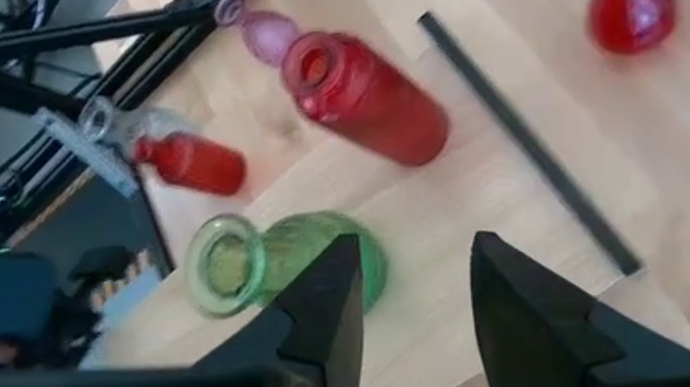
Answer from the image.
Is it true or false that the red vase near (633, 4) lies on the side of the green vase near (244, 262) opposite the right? false
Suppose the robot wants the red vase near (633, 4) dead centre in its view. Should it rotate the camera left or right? right
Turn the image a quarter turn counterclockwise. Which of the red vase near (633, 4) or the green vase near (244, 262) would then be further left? the red vase
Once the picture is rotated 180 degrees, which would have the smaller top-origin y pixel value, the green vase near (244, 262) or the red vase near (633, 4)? the green vase
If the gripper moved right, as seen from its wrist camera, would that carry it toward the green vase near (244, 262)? no
